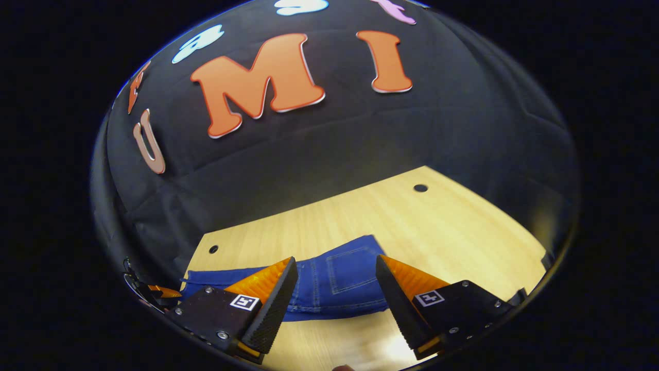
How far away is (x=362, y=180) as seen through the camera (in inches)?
23.18

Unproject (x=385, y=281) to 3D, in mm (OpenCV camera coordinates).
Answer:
(45, 85, 111)

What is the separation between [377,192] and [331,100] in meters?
0.358

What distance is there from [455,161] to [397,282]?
0.796 metres

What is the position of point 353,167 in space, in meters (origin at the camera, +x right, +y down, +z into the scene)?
(0.076, -0.084, 0.548)

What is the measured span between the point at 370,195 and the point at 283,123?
1.207 feet

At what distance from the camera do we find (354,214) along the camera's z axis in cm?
46.8

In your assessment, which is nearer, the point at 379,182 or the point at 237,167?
the point at 237,167

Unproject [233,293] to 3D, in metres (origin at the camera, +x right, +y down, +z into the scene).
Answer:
(-0.059, 0.071, 0.067)

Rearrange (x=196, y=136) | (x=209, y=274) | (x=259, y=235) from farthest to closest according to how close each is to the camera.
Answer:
(x=259, y=235), (x=196, y=136), (x=209, y=274)

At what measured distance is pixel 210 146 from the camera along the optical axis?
371 millimetres

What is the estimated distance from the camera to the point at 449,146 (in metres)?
0.568

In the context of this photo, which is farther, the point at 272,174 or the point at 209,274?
the point at 272,174

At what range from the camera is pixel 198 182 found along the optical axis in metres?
0.427

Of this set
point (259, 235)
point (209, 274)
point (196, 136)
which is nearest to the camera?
point (209, 274)

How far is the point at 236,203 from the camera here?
51.7cm

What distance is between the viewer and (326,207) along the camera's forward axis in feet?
1.781

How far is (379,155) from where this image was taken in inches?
21.38

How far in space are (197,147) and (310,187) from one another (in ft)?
1.333

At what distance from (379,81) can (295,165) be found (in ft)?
1.304

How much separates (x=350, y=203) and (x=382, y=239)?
0.646 ft

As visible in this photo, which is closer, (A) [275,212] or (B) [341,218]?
(B) [341,218]

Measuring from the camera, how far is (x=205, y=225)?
0.529m
